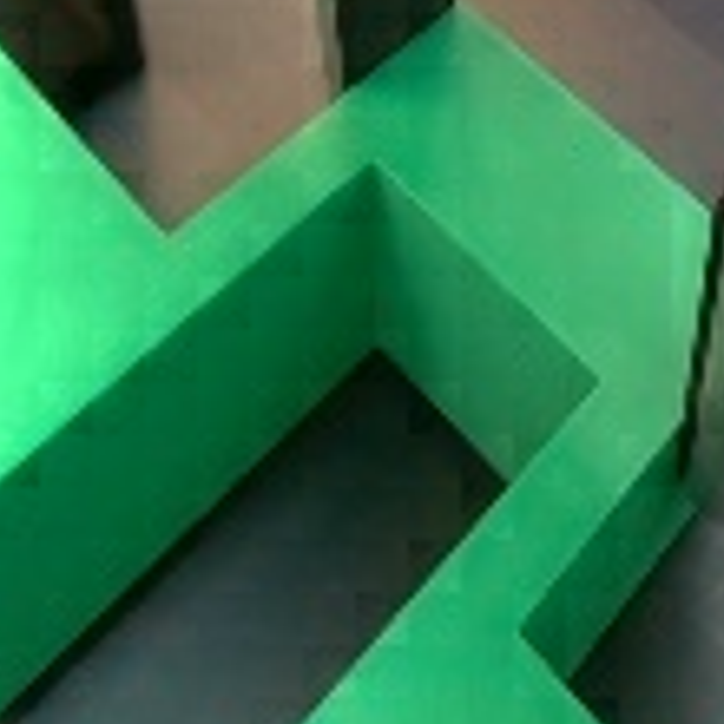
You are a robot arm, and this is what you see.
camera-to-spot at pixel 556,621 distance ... 128 millimetres.
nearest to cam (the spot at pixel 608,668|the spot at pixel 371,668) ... The spot at pixel 371,668.
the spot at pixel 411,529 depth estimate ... 155 millimetres.
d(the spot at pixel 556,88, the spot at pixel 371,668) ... 80 millimetres.
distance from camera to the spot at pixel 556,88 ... 162 millimetres.
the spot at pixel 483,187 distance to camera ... 152 millimetres.
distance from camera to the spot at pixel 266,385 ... 162 millimetres.
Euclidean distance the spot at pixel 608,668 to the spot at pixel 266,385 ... 61 millimetres.
